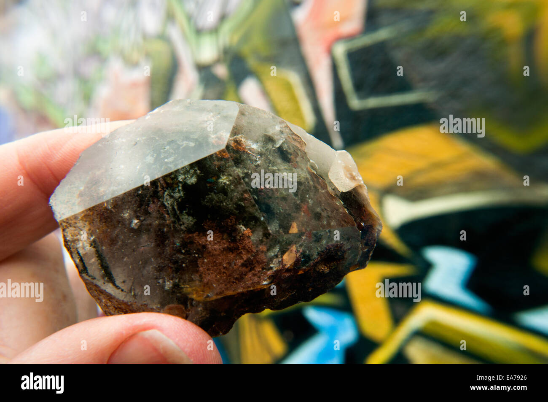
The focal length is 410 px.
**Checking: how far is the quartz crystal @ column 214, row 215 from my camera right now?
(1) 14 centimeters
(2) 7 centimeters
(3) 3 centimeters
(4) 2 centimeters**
2

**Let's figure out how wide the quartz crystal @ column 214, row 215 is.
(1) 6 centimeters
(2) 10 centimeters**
1

